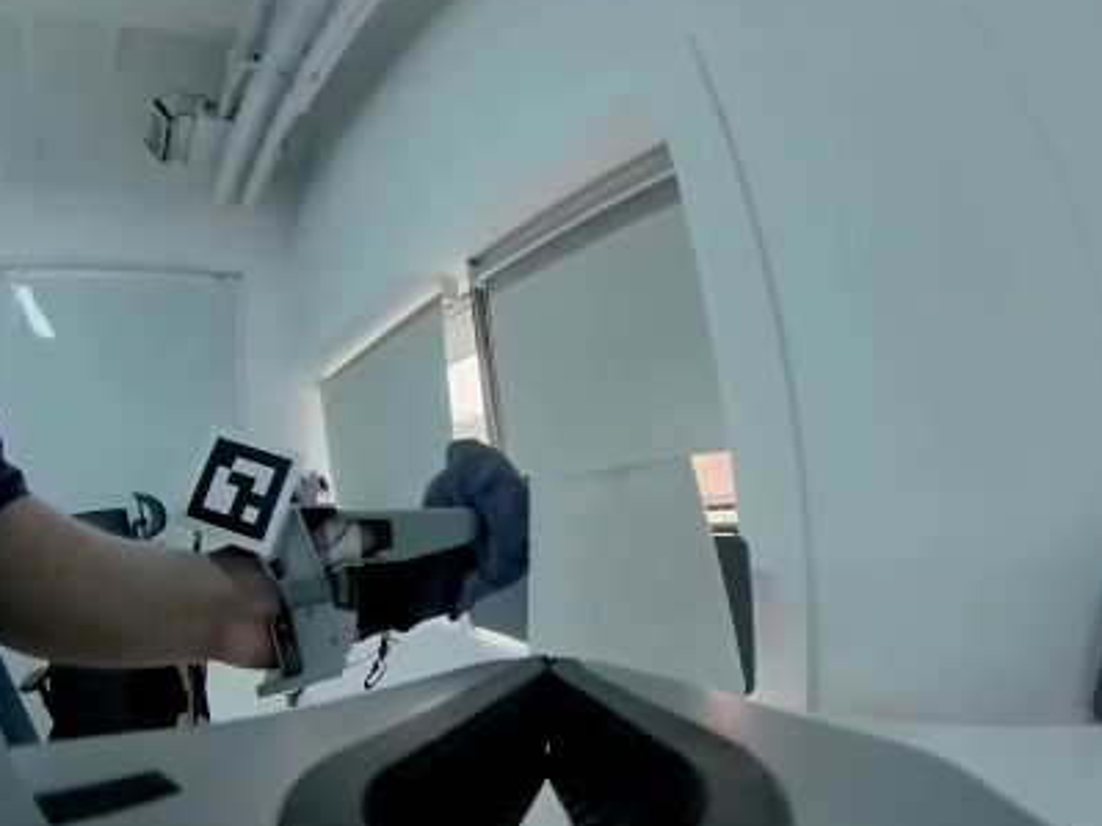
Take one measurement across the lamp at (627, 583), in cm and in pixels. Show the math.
Real span ≈ 12.9 cm
Endpoints: (528, 597), (720, 571)
Span in the image = sqrt((720 - 528)^2 + (597 - 571)^2) = 194 px
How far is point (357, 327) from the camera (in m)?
1.520
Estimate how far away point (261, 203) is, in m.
1.833
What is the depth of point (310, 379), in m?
2.072
